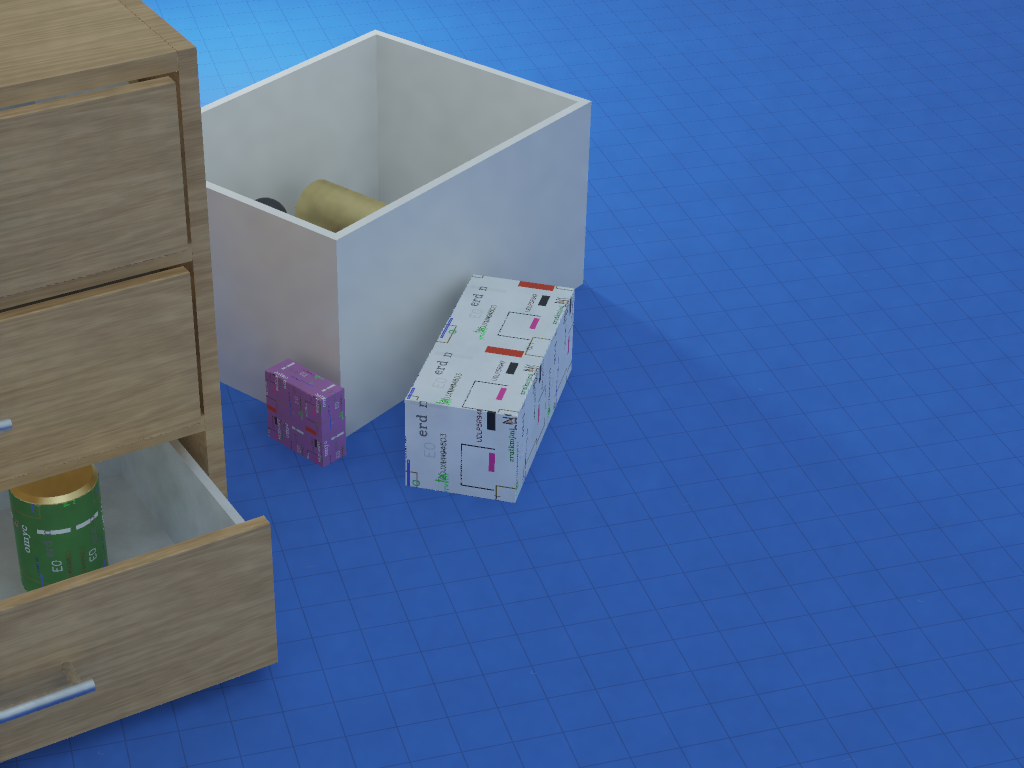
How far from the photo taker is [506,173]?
2.01 meters

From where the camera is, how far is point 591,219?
2336 millimetres

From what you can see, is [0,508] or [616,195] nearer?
[0,508]

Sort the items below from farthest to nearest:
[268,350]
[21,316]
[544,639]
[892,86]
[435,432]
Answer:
1. [892,86]
2. [268,350]
3. [435,432]
4. [544,639]
5. [21,316]

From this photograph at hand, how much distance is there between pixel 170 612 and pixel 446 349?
458 millimetres

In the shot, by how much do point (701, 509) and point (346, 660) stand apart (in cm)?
38.6

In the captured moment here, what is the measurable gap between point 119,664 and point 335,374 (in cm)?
44.7

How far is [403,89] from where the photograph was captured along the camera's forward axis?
7.346 ft

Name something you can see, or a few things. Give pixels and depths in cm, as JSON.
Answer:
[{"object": "can", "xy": [59, 527], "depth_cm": 164.1}]

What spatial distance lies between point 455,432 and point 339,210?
405mm

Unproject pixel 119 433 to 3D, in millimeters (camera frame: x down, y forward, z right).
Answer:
(40, 1597, -315)

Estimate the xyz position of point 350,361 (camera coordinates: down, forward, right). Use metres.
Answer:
(-0.022, 1.903, -0.155)

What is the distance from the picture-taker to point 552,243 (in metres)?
2.12

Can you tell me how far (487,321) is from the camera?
194.1 centimetres

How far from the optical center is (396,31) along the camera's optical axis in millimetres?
2805

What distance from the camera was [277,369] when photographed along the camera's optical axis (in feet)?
6.23

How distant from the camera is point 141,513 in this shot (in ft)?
5.89

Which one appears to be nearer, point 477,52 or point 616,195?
point 616,195
